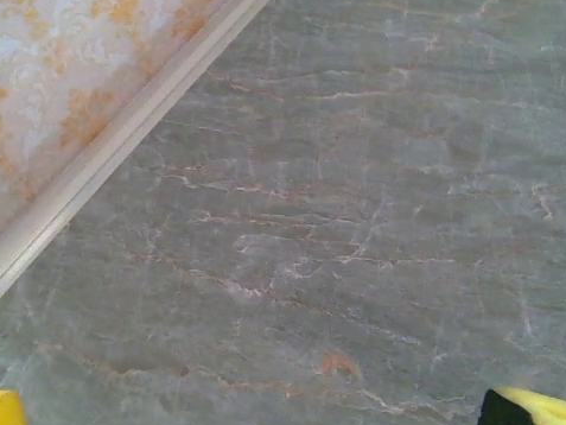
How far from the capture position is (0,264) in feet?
0.88

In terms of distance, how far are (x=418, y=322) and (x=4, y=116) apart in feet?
0.89

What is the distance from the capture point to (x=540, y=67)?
0.31m

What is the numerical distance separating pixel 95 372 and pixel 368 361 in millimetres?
128

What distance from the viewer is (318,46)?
33.3 centimetres

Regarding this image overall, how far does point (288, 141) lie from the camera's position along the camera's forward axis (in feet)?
0.94

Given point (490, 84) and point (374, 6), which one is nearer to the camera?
point (490, 84)

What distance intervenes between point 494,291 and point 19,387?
9.06 inches

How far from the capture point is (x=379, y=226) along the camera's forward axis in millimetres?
249

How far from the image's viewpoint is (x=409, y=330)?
8.53 inches

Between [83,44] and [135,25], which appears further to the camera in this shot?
[135,25]

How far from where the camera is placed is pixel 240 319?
223 millimetres

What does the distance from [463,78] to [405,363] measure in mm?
189

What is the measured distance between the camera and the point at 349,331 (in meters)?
0.22

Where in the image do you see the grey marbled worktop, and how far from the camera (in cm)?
[342, 194], 26.2 cm

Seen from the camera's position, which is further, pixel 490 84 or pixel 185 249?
pixel 490 84

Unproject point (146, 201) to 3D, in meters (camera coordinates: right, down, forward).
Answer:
(-0.079, -0.007, 0.266)

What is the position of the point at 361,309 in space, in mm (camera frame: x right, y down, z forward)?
(37, 46, 223)
